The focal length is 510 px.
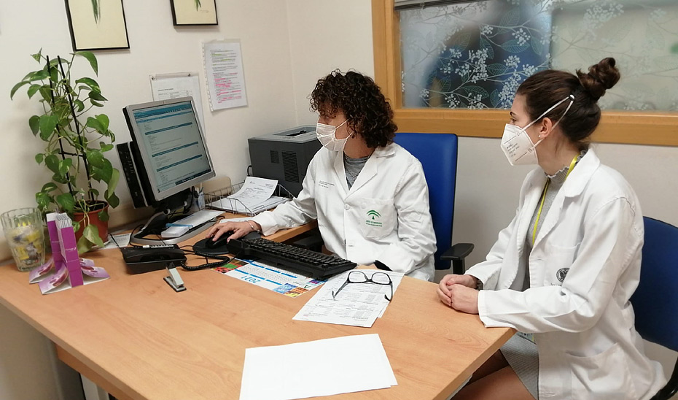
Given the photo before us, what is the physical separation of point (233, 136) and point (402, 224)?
3.75 feet

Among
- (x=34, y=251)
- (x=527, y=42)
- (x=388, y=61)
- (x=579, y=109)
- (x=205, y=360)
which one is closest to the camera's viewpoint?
(x=205, y=360)

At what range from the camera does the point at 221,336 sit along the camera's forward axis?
4.17ft

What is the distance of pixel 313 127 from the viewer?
2.82m

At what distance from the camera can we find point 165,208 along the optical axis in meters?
2.12

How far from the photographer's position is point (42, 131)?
1742mm

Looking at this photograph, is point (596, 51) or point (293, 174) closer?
point (596, 51)

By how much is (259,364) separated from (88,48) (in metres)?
1.55

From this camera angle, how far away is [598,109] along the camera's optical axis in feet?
4.63

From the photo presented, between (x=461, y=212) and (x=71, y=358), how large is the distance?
1733 millimetres

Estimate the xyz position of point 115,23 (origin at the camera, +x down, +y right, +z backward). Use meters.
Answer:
(-0.72, -0.92, -2.10)

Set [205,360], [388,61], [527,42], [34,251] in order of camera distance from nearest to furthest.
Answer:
[205,360], [34,251], [527,42], [388,61]

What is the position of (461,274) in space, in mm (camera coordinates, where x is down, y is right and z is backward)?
(239, 391, -1642)

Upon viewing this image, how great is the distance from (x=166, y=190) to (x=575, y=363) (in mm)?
1530

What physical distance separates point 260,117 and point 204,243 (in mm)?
1093

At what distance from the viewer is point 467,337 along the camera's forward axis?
121 cm

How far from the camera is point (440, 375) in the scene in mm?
1064

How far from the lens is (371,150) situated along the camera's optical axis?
79.8 inches

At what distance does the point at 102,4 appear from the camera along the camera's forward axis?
2.06m

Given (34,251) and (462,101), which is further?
(462,101)

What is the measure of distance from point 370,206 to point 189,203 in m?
0.82

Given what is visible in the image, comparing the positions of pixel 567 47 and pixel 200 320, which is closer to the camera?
pixel 200 320

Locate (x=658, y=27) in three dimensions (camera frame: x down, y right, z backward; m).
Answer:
(-0.62, 1.16, -1.85)
